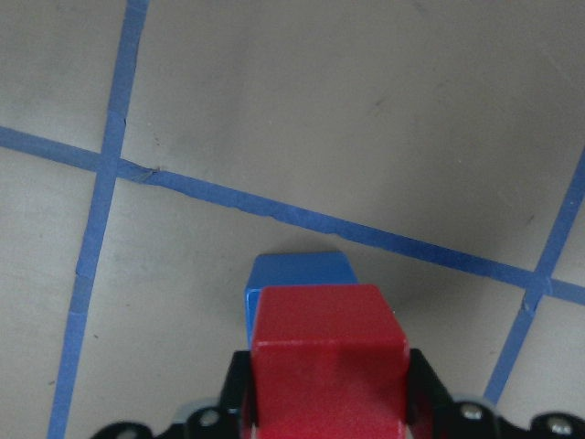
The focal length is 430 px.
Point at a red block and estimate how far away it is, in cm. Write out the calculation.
Pixel: (330, 345)
Endpoints: (252, 361), (408, 361)
Size in pixels = 408 - 252 = 156 px
Physical size: about 5.0 cm
Depth = focal length * physical size / size in pixels = 430 * 5.0 / 156 = 13.8 cm
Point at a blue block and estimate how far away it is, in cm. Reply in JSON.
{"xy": [295, 269], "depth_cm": 20.1}
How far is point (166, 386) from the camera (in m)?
0.24
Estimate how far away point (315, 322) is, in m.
0.15
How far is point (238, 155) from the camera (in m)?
0.22
